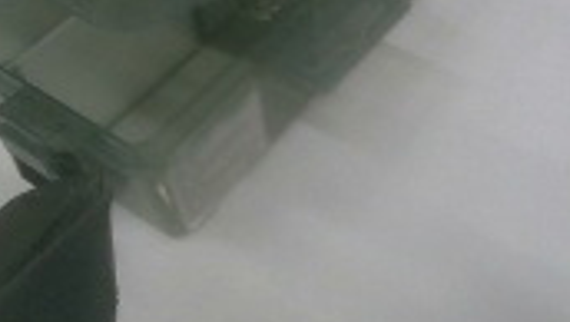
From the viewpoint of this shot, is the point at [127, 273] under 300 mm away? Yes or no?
yes

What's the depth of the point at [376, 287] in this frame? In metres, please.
0.185

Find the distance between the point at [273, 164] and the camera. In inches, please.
8.3

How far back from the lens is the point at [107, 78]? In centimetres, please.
23.9

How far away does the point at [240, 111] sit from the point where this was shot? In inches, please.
7.3

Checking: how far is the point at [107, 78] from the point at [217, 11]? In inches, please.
1.7

